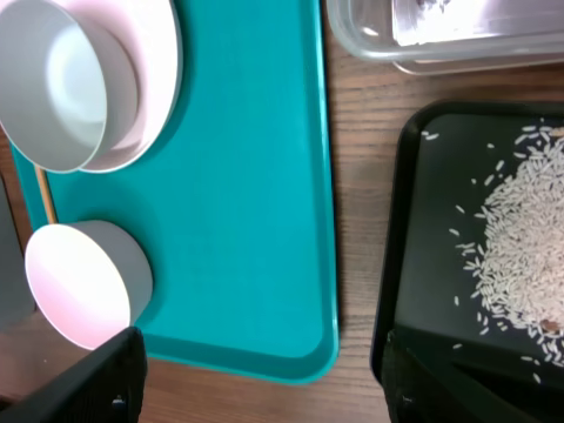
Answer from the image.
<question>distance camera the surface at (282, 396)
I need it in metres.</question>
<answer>Roughly 0.339 m from the viewpoint.</answer>
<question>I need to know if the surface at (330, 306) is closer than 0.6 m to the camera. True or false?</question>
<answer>true</answer>
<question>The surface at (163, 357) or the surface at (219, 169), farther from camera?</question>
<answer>The surface at (163, 357), by depth.</answer>
